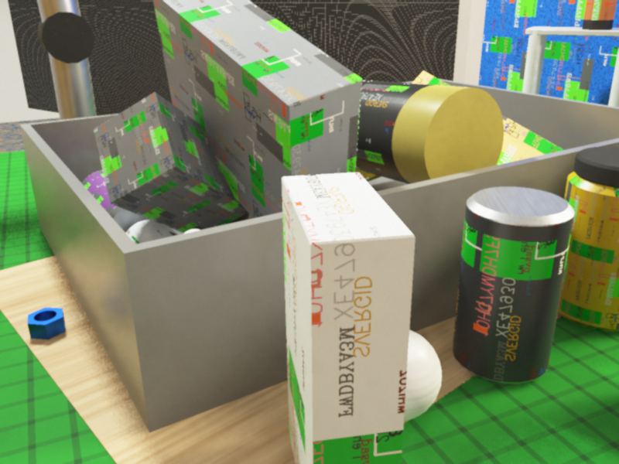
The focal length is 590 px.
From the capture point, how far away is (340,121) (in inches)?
16.52

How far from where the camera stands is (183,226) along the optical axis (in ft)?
1.826

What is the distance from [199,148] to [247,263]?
0.198m

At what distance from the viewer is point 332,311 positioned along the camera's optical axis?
0.227 m

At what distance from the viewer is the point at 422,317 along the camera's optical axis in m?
0.460

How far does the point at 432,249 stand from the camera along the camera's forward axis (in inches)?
17.37

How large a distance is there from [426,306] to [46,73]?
16.114ft

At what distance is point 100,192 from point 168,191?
127mm

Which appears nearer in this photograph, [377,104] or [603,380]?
[603,380]

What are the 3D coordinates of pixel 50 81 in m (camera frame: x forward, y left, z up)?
(4.660, 2.052, 1.193)

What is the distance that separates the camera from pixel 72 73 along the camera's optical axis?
0.780 m

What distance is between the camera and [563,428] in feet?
1.177

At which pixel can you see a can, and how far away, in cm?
(511,282), 36.6 cm

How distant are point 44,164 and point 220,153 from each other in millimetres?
155

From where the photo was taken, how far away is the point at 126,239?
0.331 meters

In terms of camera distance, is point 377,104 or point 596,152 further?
point 377,104

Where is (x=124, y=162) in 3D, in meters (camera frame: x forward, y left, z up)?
(0.483, 0.152, 0.057)

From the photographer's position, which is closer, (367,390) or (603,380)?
(367,390)

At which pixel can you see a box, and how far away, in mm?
[345,320], 230 mm
